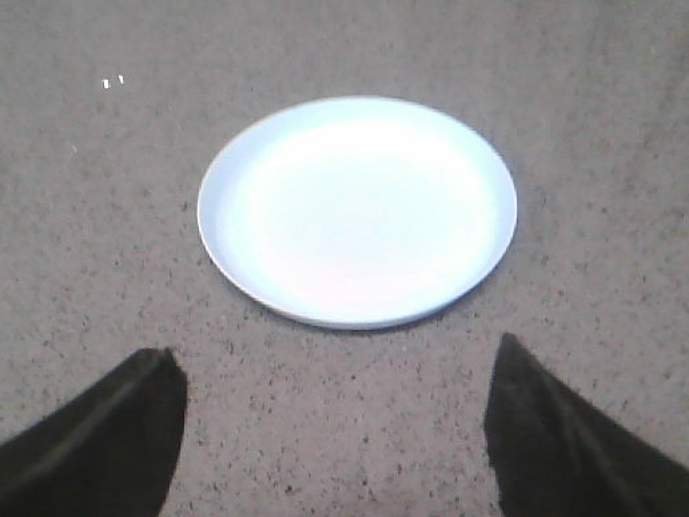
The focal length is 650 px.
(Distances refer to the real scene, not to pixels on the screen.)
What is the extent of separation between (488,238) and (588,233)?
6.0 centimetres

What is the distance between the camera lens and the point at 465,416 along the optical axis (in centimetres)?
31.2

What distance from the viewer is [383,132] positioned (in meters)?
0.438

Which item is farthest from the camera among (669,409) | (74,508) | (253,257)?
(253,257)

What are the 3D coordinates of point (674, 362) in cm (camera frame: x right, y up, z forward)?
(16.2, -5.1, 32.5)

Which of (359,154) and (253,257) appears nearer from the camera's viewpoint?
(253,257)

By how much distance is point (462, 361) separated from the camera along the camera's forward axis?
33.2 centimetres

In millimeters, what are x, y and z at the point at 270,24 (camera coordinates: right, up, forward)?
(-62, 195, 544)

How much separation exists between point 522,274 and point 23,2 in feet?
1.650

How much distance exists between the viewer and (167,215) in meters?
0.406

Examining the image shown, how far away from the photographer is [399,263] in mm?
374

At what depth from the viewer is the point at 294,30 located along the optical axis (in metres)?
0.536

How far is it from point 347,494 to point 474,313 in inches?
4.64

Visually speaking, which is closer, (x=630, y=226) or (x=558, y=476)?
(x=558, y=476)

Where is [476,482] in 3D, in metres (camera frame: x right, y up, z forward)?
(0.058, -0.099, 0.292)

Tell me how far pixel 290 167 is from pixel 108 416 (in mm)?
347

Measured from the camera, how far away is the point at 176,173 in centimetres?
43.0

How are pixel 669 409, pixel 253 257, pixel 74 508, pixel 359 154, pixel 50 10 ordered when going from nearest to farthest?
pixel 74 508 → pixel 669 409 → pixel 253 257 → pixel 359 154 → pixel 50 10

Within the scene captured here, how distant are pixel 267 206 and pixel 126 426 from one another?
317 millimetres

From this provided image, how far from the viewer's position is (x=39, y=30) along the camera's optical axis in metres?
0.550

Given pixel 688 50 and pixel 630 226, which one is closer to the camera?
pixel 630 226

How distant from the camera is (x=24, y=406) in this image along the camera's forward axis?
1.062 feet

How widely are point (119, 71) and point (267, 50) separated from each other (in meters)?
0.116
